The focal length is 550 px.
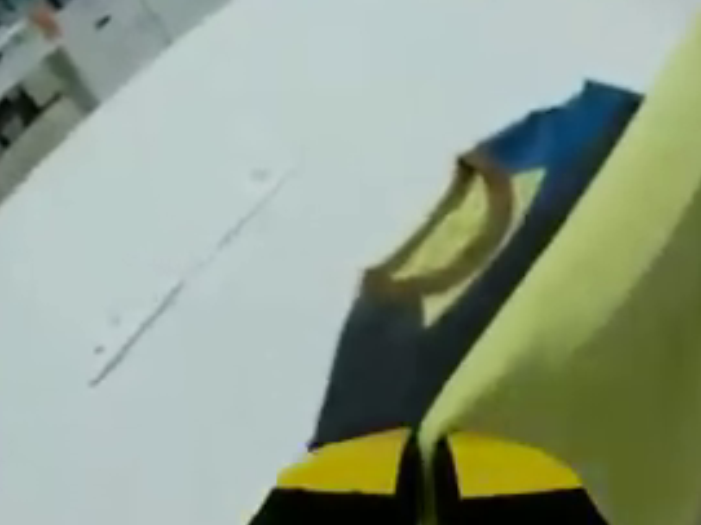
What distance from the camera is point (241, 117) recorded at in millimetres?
630

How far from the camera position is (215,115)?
0.67 m

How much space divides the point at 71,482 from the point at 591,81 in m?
0.55

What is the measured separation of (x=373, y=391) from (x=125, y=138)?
619 millimetres

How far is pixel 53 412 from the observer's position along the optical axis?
440mm

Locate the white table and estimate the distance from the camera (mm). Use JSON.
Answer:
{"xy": [89, 474], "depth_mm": 377}

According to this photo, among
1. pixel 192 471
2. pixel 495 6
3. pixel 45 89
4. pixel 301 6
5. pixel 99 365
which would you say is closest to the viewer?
pixel 192 471

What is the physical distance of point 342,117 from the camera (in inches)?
21.15

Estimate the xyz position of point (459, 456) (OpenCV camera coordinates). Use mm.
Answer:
(21, 39, 104)

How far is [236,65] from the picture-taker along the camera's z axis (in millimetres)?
751

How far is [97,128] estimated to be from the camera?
860 millimetres

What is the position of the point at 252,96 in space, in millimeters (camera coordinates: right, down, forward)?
(-126, -203, 656)

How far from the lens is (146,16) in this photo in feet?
6.63

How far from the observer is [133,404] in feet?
1.33

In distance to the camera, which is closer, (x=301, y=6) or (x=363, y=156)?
(x=363, y=156)

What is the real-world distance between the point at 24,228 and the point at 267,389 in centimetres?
58.6

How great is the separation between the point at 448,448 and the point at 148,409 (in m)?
0.34

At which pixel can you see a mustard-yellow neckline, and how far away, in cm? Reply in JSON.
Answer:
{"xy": [448, 234], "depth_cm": 37.2}

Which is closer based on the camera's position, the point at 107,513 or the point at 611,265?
the point at 611,265
